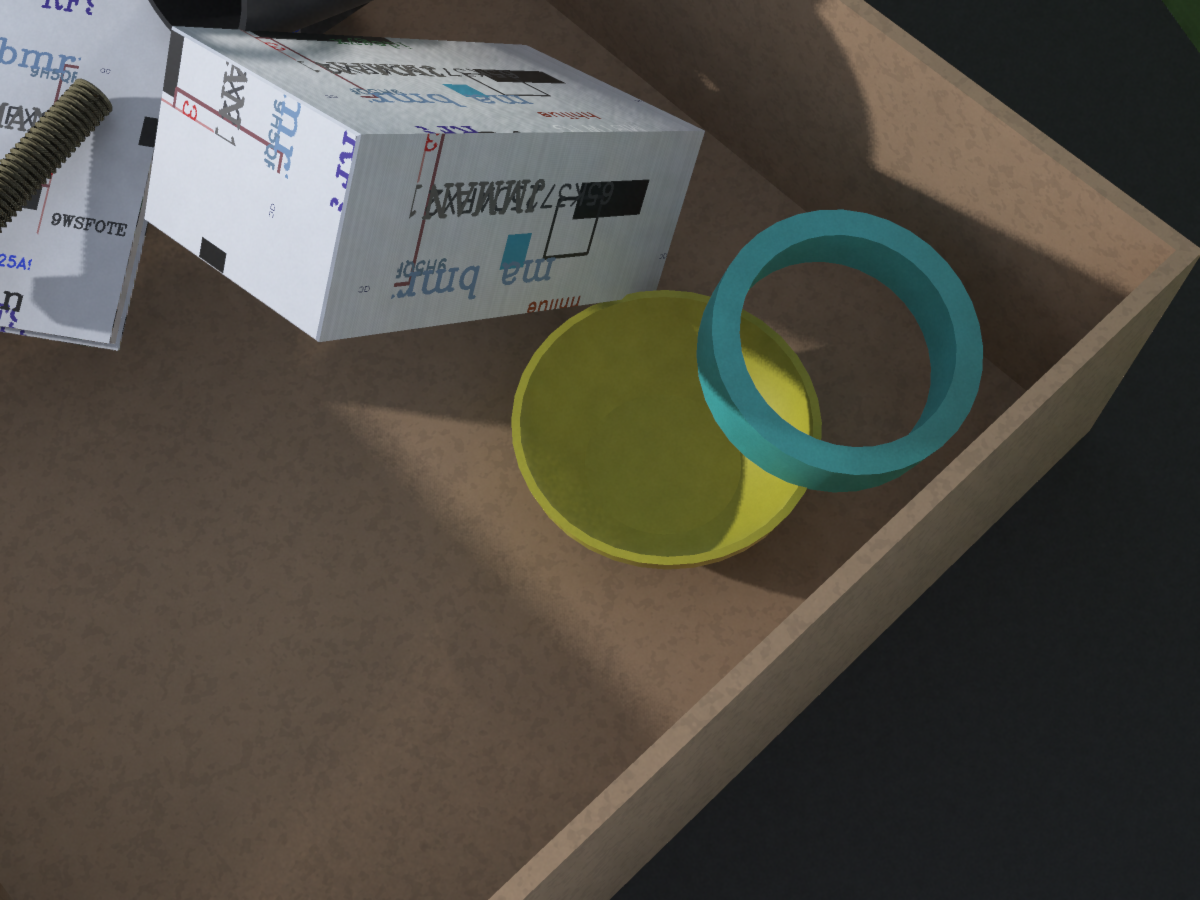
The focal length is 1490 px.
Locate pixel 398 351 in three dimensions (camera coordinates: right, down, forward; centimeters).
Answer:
(-7.8, -3.8, 57.8)

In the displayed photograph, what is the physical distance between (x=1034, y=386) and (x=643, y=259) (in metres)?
0.162

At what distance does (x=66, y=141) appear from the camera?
50.7 centimetres

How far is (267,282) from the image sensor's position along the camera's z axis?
1.482ft

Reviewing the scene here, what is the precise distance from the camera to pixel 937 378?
20.58 inches

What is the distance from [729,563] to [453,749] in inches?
4.67

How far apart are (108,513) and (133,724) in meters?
0.082

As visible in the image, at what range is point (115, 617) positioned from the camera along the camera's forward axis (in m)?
0.529

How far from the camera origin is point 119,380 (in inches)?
22.56

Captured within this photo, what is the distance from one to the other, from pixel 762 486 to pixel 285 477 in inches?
6.96

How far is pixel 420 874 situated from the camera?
48.9cm

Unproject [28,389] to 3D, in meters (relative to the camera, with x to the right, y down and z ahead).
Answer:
(-0.220, -0.023, 0.571)

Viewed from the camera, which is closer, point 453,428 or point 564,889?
point 564,889

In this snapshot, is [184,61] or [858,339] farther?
[858,339]

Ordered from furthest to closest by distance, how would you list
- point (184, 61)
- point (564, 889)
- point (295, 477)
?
point (295, 477), point (184, 61), point (564, 889)

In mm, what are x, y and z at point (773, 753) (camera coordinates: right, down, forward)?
(59, 104, 510)

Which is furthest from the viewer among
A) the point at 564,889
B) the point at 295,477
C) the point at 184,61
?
the point at 295,477

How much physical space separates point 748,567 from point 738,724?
113 millimetres

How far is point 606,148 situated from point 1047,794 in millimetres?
264

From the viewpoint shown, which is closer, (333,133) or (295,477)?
(333,133)

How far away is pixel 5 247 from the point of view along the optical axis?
51.6cm

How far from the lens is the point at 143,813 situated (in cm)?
49.8

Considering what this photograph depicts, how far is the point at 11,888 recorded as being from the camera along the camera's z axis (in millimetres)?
487
